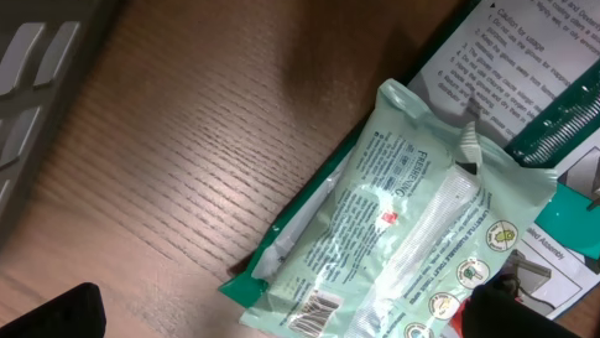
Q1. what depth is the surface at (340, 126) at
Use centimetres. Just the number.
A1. 19.2

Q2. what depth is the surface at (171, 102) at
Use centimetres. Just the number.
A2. 19.5

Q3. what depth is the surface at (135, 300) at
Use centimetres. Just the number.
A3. 22.9

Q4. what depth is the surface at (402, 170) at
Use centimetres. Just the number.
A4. 16.1

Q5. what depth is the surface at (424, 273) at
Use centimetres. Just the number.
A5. 17.1

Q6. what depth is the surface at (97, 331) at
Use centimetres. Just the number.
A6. 9.7

